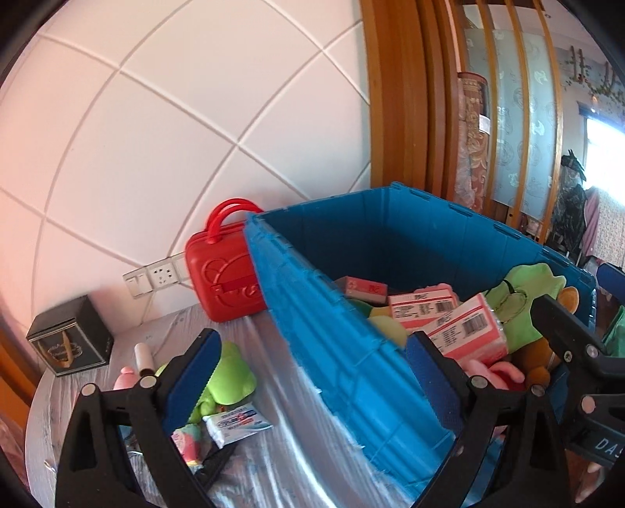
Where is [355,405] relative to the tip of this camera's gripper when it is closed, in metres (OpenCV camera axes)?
(0.046, 0.110, 0.084)

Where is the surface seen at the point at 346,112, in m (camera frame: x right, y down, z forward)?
(0.118, -0.499, 0.673)

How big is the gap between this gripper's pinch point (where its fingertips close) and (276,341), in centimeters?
44.7

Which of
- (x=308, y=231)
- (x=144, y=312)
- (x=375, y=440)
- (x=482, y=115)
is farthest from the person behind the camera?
(x=482, y=115)

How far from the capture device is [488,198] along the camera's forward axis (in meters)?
1.149

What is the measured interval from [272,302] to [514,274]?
454 mm

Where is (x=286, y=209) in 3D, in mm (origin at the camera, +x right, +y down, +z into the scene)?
(-50, -113, 482)

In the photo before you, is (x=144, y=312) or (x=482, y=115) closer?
(x=144, y=312)

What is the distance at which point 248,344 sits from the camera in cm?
53.9

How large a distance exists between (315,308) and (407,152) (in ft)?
2.385

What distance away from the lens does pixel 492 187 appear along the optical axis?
3.629ft

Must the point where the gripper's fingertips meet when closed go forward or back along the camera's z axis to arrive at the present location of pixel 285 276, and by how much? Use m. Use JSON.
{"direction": "forward", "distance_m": 0.165}

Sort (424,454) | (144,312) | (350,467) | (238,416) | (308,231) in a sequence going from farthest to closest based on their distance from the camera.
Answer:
1. (144,312)
2. (308,231)
3. (238,416)
4. (350,467)
5. (424,454)

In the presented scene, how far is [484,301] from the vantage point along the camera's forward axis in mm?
235

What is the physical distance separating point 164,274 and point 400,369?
0.645m

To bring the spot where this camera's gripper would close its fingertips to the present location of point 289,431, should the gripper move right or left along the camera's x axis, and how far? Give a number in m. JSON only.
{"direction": "left", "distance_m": 0.038}

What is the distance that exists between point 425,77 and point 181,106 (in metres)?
0.777

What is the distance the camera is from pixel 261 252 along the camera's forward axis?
1.227 feet

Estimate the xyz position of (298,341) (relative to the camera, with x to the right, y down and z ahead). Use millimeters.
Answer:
(-18, 113, 341)

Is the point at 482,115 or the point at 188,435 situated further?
the point at 482,115

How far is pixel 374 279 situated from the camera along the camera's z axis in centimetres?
67.6

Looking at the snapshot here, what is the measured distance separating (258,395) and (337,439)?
17.9 cm

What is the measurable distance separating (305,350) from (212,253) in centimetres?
31.2

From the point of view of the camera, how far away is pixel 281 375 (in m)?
0.464

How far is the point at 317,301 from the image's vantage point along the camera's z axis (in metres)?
0.239

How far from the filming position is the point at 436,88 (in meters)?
0.613

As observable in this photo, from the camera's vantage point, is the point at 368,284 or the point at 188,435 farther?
the point at 368,284
